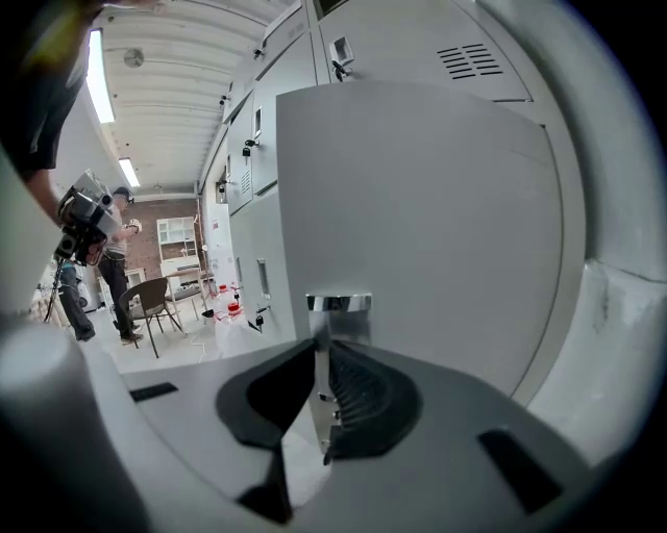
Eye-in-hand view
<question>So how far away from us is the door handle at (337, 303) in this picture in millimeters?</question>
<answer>104 millimeters</answer>
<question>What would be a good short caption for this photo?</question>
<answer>Robot gripper at a grey locker</answer>
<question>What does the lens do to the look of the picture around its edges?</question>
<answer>Fisheye distortion with dark corners</answer>
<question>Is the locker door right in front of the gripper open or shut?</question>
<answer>Open</answer>
